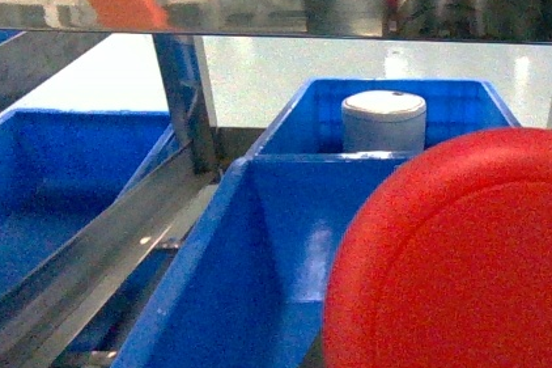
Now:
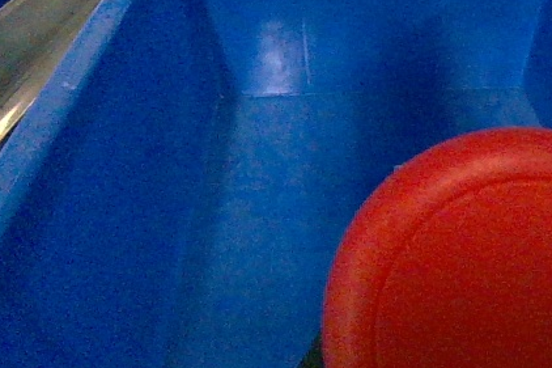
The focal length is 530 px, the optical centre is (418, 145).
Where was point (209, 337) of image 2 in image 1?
out of view
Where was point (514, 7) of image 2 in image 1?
hidden
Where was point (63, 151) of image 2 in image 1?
out of view
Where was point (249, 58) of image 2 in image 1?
[298, 266]
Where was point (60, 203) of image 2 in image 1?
out of view
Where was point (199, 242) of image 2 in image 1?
out of view
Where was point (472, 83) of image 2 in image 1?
hidden
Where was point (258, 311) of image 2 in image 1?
out of view
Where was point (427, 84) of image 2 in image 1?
hidden
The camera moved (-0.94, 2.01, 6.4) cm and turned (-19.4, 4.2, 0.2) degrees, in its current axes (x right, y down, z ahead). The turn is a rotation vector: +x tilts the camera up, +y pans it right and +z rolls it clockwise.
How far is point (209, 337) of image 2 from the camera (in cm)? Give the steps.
Match in image 1: out of view, so can't triangulate
Depth: about 33.6 cm
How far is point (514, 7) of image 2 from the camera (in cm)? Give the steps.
Match in image 1: hidden, so can't triangulate
Depth: about 50.4 cm
